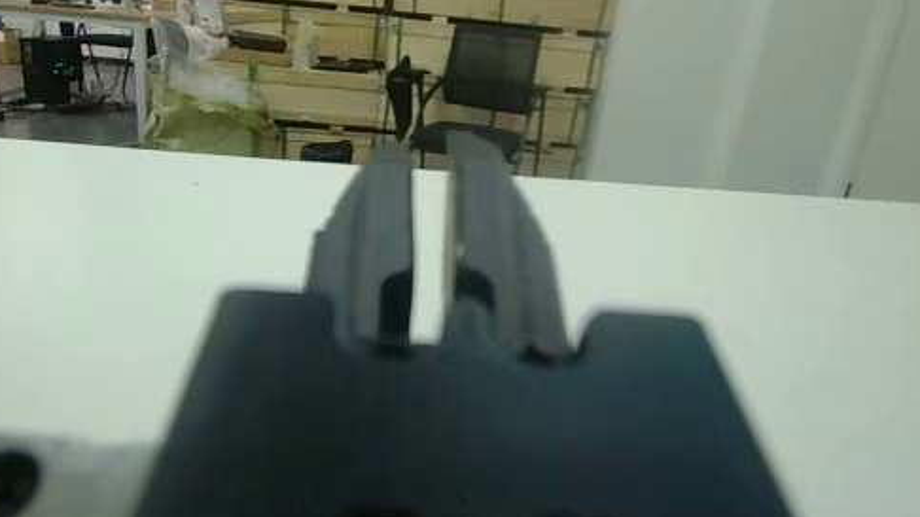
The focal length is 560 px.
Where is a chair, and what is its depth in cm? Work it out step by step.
Position in the image: (483, 82)
Edge pixels: (422, 92), (533, 102)
Size in the image = sqrt((533 - 422)**2 + (102 - 92)**2) = 111 px
Physical size ~ 50.8 cm
Depth = focal length * physical size / size in the image = 560 * 50.8 / 111 = 256.3 cm
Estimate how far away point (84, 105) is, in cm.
360.2
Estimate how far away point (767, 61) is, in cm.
249.2
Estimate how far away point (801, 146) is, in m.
2.577
